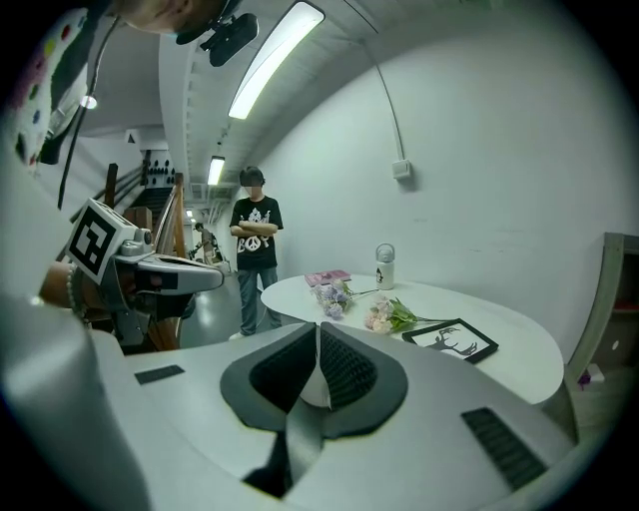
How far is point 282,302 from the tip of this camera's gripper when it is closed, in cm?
55.1

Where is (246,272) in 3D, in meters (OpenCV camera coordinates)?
(-0.671, 0.186, 1.284)

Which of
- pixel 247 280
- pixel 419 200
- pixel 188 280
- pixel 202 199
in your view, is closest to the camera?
pixel 188 280

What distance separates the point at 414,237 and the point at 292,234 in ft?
3.840

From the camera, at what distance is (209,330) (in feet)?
4.950

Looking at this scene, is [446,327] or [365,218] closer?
[446,327]

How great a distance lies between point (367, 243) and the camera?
2.920 feet

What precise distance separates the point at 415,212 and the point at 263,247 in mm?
1144

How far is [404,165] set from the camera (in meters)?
0.615

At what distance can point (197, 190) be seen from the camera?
322.3 cm

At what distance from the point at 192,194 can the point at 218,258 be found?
82.47 inches

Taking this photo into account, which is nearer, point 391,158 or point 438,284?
point 438,284

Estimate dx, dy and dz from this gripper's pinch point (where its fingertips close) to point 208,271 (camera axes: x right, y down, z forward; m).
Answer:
(-0.112, -0.032, 0.033)

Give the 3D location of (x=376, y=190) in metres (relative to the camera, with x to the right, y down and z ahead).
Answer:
(0.320, -0.353, 0.793)

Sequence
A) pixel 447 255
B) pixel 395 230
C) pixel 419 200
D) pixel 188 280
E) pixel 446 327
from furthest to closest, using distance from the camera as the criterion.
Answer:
1. pixel 395 230
2. pixel 419 200
3. pixel 447 255
4. pixel 446 327
5. pixel 188 280

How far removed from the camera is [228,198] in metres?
4.007

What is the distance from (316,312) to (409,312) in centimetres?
30.9

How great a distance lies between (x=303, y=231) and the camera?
139.8cm

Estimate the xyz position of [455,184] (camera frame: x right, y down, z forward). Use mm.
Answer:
(585, -296, 492)

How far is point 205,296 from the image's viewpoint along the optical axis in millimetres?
2527

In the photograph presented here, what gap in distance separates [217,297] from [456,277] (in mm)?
3346

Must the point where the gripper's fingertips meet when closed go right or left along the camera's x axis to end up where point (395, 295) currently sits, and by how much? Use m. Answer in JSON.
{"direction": "right", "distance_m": 0.321}

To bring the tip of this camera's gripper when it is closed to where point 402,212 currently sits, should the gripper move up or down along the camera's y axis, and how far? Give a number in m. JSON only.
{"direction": "up", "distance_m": 0.259}

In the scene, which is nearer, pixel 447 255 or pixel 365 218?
pixel 447 255

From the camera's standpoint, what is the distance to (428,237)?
0.623 metres

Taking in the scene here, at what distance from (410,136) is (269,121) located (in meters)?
1.973

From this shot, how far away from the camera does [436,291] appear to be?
54.9cm
